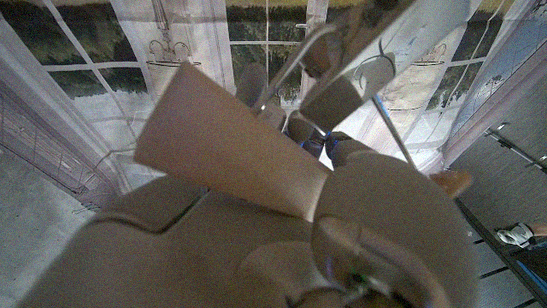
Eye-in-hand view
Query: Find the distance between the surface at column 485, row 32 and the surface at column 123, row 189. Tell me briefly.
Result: Roughly 110.4 cm.
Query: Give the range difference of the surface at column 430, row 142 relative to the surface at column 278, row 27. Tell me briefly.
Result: 28.1 cm behind.
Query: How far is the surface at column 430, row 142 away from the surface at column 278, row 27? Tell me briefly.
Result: I'd say 62.8 cm.
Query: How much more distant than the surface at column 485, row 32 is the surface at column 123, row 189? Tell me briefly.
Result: By about 16.5 cm.
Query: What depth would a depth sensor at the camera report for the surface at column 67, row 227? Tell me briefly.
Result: About 73.2 cm.
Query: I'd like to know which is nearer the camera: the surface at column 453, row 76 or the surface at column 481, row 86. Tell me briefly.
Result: Going with the surface at column 453, row 76.
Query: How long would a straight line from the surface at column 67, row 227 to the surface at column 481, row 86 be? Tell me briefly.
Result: Somewhere around 157.7 cm.
